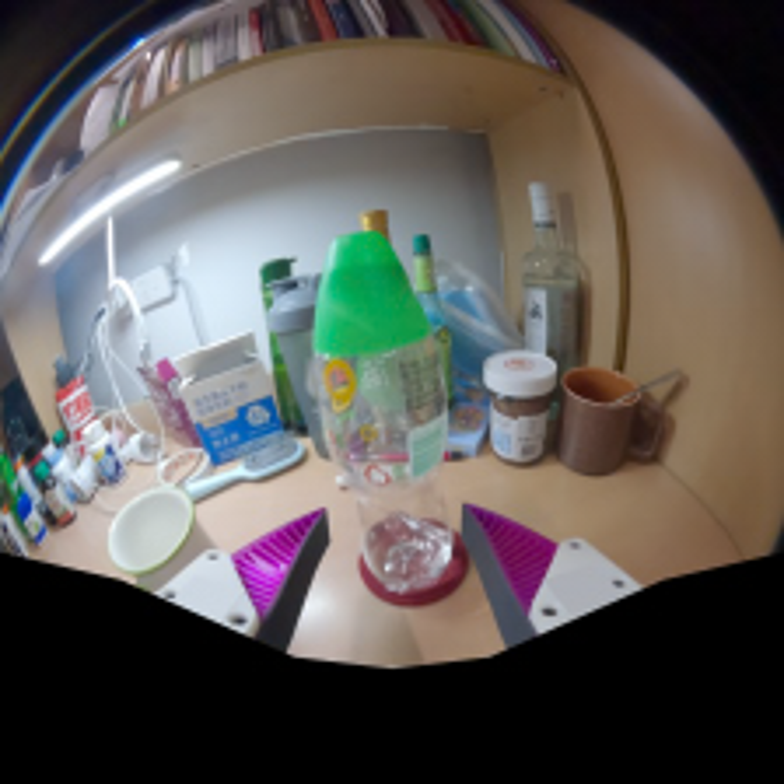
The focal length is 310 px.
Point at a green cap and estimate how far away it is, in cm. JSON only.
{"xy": [365, 302], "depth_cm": 12.1}
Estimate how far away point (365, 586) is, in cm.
20.7
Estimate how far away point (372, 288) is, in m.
0.12
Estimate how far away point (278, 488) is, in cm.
33.2
